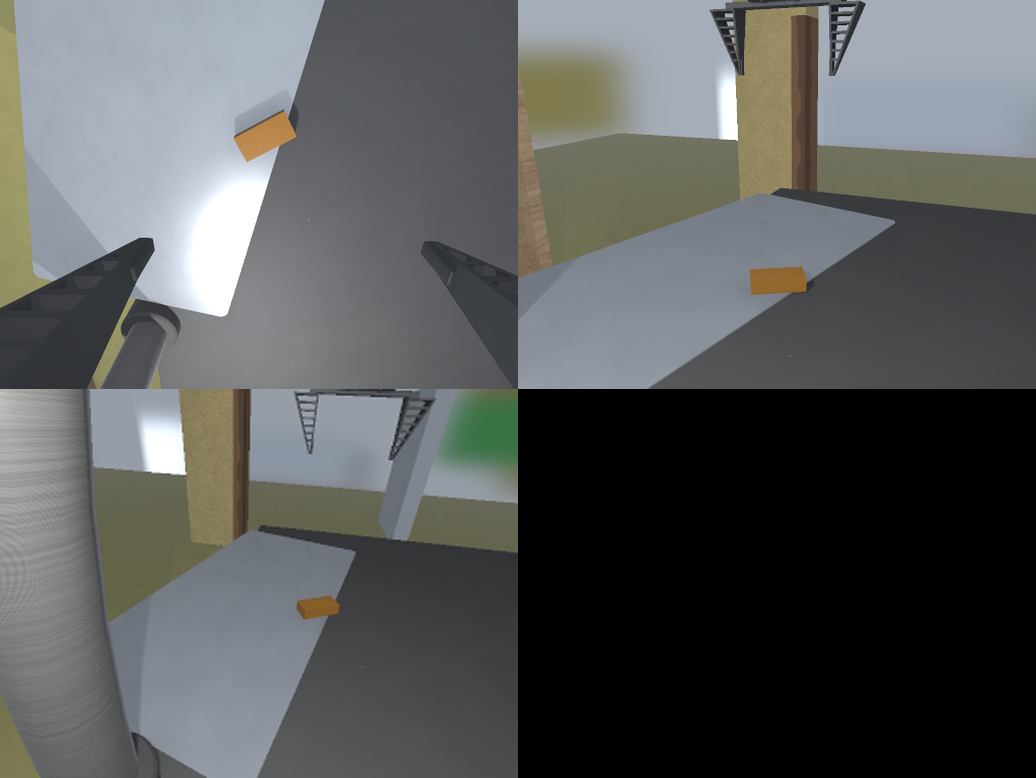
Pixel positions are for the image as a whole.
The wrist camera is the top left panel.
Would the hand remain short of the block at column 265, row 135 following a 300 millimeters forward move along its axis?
no
